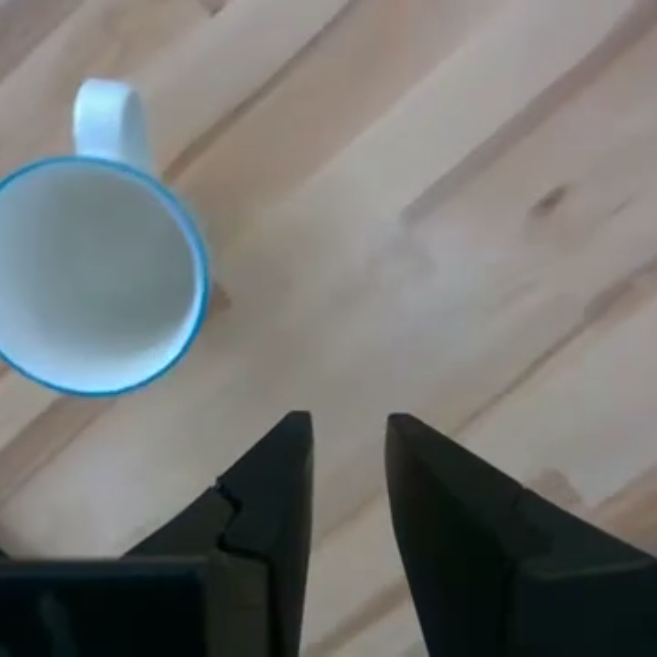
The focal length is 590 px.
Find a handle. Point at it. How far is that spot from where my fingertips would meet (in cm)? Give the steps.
Where the fingertips would meet: pixel (351, 437), depth ≈ 11.0 cm
Handle: pixel (106, 106), depth ≈ 20.7 cm
Ahead = object depth - fingertip depth = 20.7 - 11.0 = 9.7 cm
Right of the fingertips ≈ -7.7 cm
Down from the fingertips ≈ -9.9 cm
Straight-line distance = √(ahead² + right² + down²) = √(9.7² + (-7.7)² + (-9.9)²) = 15.9 cm
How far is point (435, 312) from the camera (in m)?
0.33
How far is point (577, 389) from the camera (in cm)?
34.3
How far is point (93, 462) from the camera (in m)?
0.34
